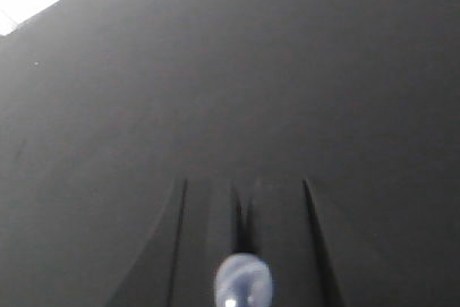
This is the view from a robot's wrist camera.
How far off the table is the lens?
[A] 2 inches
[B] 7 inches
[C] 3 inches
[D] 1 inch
B

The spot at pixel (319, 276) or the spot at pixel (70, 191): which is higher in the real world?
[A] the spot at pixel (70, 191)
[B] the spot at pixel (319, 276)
B

